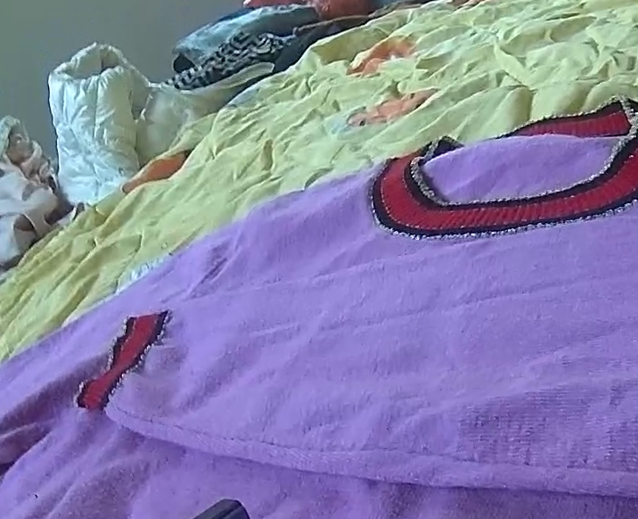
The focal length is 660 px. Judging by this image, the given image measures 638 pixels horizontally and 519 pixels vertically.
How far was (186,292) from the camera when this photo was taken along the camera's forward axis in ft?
1.272

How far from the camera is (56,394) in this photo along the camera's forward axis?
339 millimetres

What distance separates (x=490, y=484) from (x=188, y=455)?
13.2cm

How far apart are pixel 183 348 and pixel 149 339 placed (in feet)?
0.102

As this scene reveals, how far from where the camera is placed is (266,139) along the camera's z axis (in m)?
0.583

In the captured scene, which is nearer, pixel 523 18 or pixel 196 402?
pixel 196 402

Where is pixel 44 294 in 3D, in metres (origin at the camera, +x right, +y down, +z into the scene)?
(-0.240, 0.023, 0.547)

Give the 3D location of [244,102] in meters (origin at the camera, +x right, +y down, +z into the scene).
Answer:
(-0.088, -0.176, 0.739)

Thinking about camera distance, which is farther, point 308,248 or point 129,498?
point 308,248

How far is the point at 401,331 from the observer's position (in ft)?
0.815

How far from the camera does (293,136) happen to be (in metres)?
0.569

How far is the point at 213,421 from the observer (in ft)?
0.851

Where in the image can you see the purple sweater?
(565, 307)

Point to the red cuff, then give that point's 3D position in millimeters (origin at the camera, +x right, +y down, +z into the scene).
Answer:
(128, 360), at (-100, 49, 335)

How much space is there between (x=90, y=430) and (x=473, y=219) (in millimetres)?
206

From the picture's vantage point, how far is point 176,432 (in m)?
0.266

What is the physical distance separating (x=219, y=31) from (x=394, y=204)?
1.185m

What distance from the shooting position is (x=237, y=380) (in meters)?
0.277

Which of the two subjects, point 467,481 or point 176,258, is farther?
point 176,258
